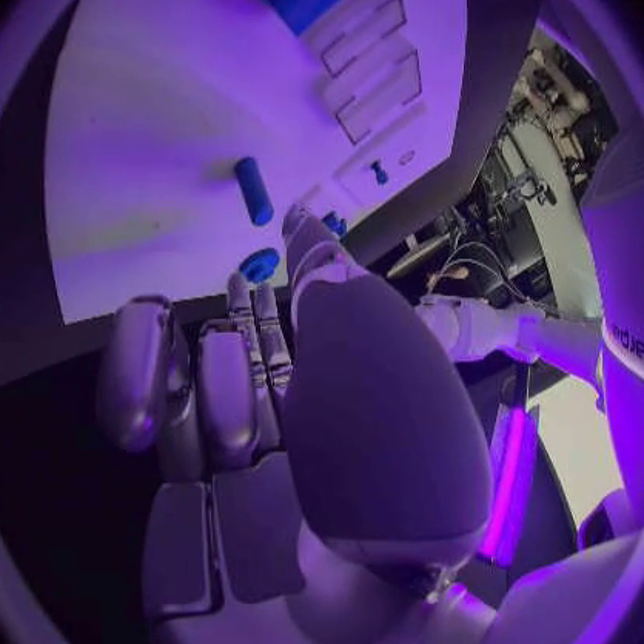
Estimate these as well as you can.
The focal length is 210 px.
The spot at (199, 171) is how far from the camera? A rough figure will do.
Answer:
Maybe 4 inches.
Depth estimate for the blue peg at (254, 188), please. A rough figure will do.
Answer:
Its depth is about 5 inches.
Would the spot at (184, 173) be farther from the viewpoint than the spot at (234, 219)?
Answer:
no
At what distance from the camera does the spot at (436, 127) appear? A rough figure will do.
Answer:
Somewhere near 7 inches.
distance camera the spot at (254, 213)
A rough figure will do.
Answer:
It's 5 inches away.
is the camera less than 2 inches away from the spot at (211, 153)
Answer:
no
